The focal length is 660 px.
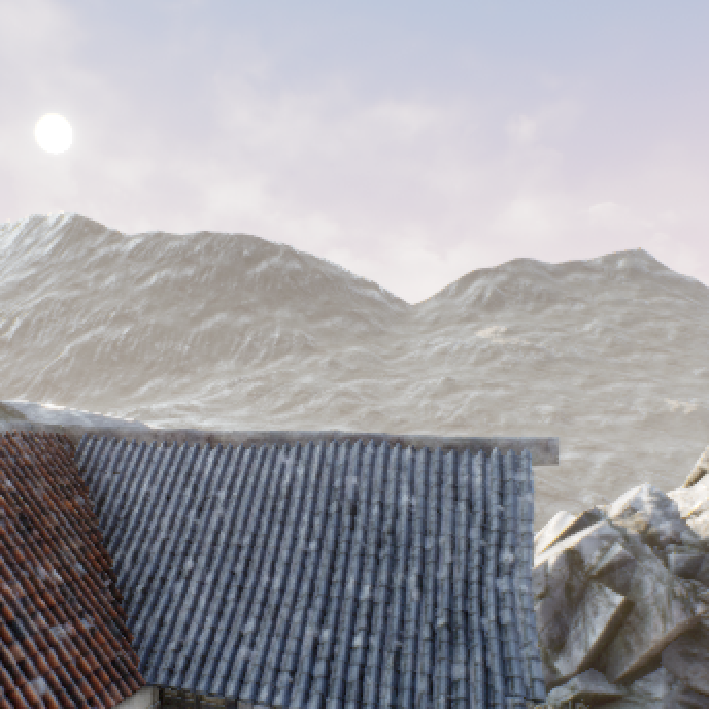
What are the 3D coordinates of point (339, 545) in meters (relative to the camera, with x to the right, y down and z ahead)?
(-0.25, 2.56, 8.64)

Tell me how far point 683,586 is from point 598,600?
5.82 feet

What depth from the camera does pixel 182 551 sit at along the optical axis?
872 centimetres

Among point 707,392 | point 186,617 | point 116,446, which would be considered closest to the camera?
point 186,617

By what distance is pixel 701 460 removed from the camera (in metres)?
19.1

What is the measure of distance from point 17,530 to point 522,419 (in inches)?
2627

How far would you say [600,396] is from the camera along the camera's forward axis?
262 feet

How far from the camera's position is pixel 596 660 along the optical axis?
16.1 m

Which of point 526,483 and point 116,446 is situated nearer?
point 526,483

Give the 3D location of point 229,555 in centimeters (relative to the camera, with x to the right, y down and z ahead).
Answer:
(-172, 277, 864)

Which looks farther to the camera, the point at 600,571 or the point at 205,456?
the point at 600,571

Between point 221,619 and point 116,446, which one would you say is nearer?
point 221,619

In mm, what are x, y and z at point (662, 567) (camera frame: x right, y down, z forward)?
(6981, 5090, 16548)

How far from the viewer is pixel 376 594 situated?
8079mm

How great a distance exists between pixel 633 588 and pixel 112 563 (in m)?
12.9

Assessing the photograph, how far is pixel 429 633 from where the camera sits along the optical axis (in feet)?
25.0

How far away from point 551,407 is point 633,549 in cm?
5872

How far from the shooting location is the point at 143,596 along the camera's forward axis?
27.1 feet

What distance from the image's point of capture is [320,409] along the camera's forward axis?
72364mm

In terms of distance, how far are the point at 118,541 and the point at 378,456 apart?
3.96 metres

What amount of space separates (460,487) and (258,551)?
2.85 meters

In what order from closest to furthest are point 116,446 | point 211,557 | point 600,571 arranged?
point 211,557
point 116,446
point 600,571

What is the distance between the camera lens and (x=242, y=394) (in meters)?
78.2
